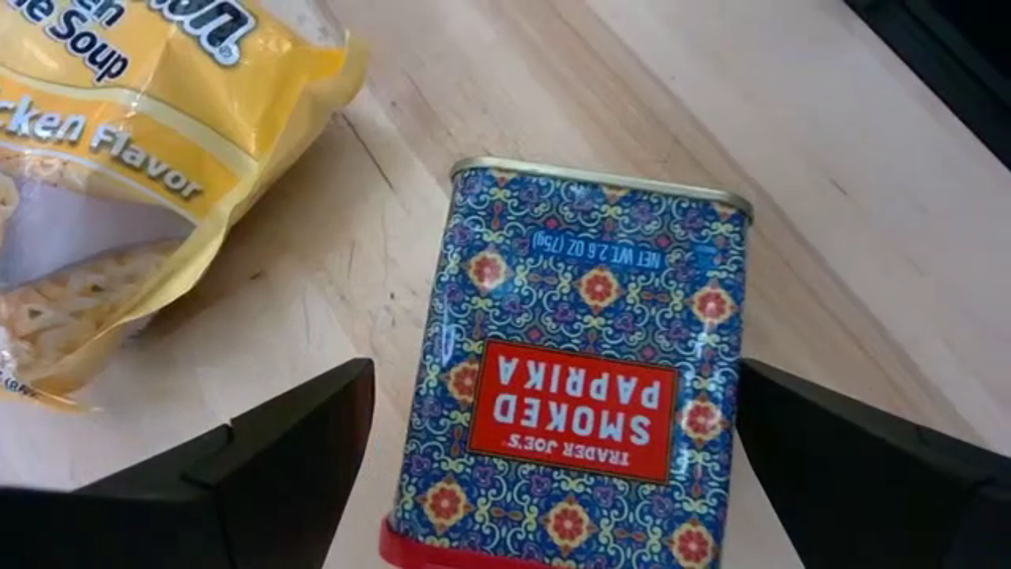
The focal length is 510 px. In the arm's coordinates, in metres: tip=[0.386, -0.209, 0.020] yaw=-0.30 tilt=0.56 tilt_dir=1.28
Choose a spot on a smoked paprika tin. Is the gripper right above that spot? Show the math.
Smoked paprika tin: pixel (585, 364)
Spot straight below the gripper: (557, 378)
Gap right in the picture ~ 0.004 m
Gap up in the picture ~ 0.001 m
Picture right, in the arm's axes = (cos(yaw), sin(yaw)) = (cos(-0.30), sin(-0.30)) = (0.955, -0.296)
Picture up, in the arm's axes = (-sin(yaw), cos(yaw)) = (0.296, 0.955)
Move = gap right * picture right + gap up * picture up = 0.004 * (0.955, -0.296) + 0.001 * (0.296, 0.955) = (0.004, 0.000) m
Target = tip + move = (0.386, -0.209) + (0.004, 0.000) = (0.390, -0.209) m
Distance to move = sqrt(0.004**2 + 0.000**2) = 0.004 m
Lined up (within 0.02 m)? 0.004 < 0.02, so yes
